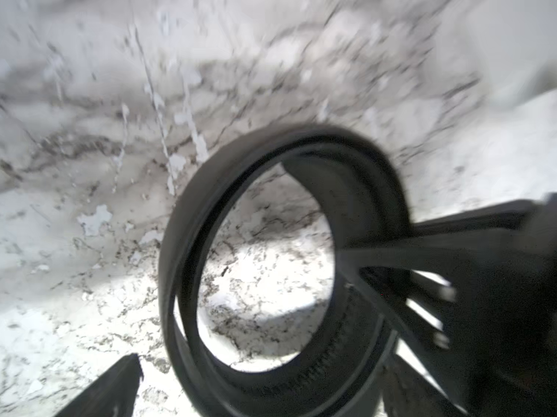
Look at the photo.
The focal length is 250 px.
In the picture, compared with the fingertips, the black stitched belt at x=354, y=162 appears higher.
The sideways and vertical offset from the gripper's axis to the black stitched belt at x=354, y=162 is 4.6 cm right and 6.0 cm up.
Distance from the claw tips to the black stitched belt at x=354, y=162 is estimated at 9.3 cm.
